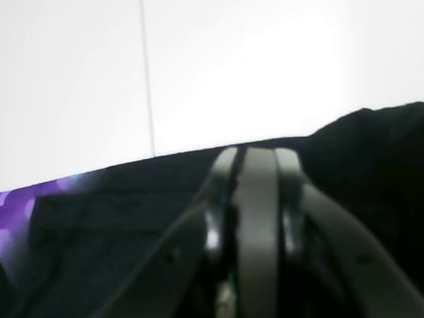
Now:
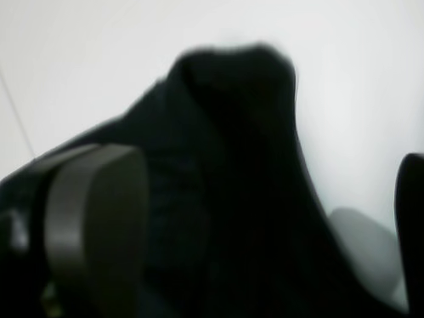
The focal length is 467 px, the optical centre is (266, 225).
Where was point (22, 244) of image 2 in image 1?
on the gripper
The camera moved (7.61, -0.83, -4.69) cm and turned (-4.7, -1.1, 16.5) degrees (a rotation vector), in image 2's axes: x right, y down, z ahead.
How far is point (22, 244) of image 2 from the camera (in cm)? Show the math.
In image 1: it moves with the camera, so can't triangulate
Depth ≈ 7.4 cm
